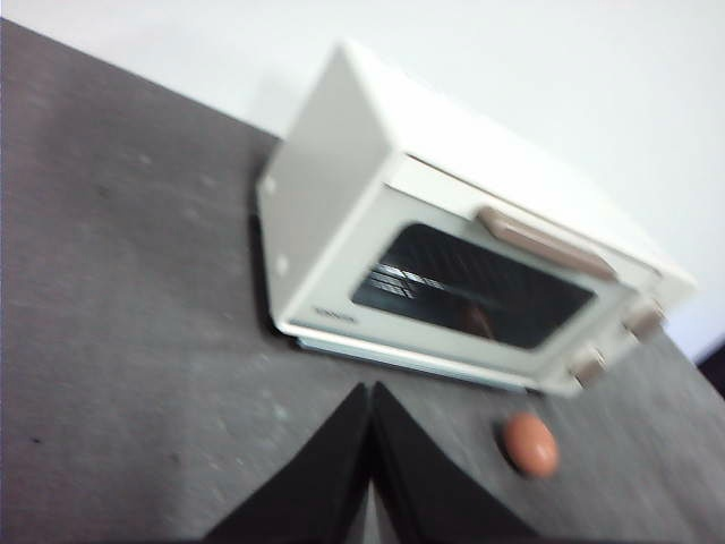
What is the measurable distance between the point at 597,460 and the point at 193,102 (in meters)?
0.663

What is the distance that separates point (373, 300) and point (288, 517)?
338mm

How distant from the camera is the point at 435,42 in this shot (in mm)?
710

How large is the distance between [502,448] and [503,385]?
7.0cm

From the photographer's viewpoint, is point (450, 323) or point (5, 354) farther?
point (450, 323)

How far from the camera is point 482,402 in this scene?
1.747 feet

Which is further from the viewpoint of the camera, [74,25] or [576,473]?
[74,25]

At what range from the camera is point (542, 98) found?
2.639 feet

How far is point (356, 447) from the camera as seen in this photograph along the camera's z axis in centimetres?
9.5

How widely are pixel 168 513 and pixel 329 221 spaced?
20.5cm

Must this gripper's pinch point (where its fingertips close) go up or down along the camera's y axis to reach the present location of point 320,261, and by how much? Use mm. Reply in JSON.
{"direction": "up", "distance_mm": 38}

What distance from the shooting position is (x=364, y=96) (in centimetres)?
37.7

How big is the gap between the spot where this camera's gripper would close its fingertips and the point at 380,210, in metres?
0.233

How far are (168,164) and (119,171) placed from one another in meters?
0.061

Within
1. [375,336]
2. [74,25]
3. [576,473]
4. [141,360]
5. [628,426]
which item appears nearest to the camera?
[141,360]

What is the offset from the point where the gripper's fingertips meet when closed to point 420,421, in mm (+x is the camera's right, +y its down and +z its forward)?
(43, 103, 337)

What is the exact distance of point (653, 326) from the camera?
495mm

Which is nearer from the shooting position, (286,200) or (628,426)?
(286,200)

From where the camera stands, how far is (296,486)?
0.258 feet

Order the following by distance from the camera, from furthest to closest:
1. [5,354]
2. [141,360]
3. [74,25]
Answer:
[74,25], [141,360], [5,354]

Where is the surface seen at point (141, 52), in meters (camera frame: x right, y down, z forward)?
(-0.285, -0.273, 0.641)

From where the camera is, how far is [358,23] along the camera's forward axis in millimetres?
673

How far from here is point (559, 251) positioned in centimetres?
37.0

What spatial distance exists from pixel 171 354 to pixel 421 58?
1.792 feet

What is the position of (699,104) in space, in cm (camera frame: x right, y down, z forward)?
(56.0, -28.7, 88.1)

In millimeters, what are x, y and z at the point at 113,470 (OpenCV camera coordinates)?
(-144, 111, 289)

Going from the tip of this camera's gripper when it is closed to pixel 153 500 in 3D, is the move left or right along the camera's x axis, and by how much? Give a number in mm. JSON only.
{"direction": "left", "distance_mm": 122}
